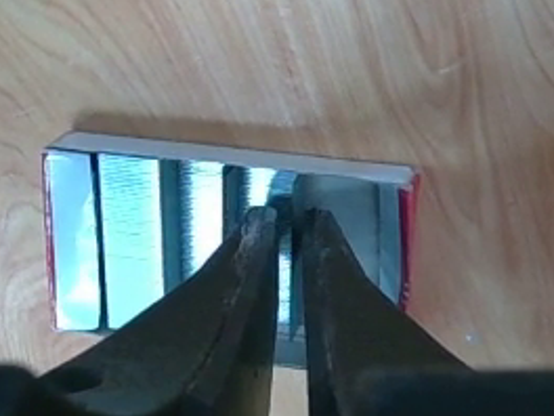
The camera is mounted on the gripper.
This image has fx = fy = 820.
need distance the spot at (380, 127) to the spot at (47, 22)
In centimetres, please.
=> 6.5 cm
need distance the spot at (273, 76) to the spot at (494, 242)
In centimetres, please.
=> 4.9 cm
need distance the spot at (351, 110) to the spot at (53, 114)
In centimetres, please.
=> 5.9 cm
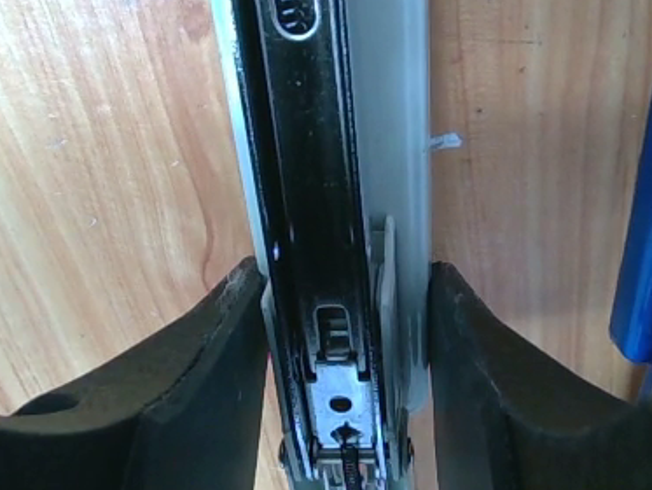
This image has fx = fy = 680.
need distance the spot at (256, 385) to the spot at (547, 370)
In centimetres, please.
=> 4.9 cm
need distance the spot at (81, 305) to the spot at (2, 314)
In centimetres, please.
=> 1.9 cm
need distance the spot at (369, 294) to the spot at (83, 161)
In centimetres, please.
=> 6.9 cm
